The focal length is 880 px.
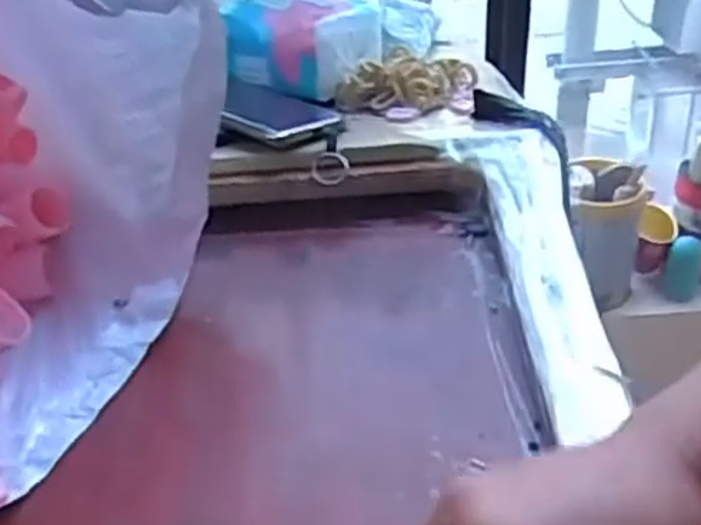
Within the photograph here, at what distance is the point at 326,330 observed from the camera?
0.515 meters

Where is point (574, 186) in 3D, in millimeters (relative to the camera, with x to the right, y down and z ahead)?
(308, -105, 1209)

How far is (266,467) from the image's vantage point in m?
0.434

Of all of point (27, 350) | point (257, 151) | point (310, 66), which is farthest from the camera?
point (310, 66)

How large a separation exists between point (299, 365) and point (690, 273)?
0.982 meters

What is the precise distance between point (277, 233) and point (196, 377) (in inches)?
5.64

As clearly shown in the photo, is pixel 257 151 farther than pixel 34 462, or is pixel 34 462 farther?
pixel 257 151

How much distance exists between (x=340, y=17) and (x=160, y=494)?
0.422 m

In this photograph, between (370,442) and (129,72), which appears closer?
(370,442)

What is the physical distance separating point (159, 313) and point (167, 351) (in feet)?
0.078

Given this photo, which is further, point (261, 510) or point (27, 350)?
point (27, 350)

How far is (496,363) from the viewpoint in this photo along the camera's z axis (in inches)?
19.20

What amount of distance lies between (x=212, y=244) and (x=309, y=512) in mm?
235

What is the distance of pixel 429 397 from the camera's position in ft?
1.541

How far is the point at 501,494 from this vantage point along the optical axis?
10.24 inches

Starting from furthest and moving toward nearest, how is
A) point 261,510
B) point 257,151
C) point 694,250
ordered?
point 694,250, point 257,151, point 261,510

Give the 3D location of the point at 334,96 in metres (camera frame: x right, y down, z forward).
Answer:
(-0.012, -0.130, 0.687)

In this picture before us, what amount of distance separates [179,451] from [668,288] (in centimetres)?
105.3

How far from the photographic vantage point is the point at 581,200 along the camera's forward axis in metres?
1.198

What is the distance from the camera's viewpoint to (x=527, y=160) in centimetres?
58.9

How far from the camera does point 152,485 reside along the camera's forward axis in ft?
1.394

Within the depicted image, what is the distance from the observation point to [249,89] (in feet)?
2.322

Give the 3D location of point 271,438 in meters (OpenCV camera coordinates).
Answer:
(-0.040, 0.091, 0.451)
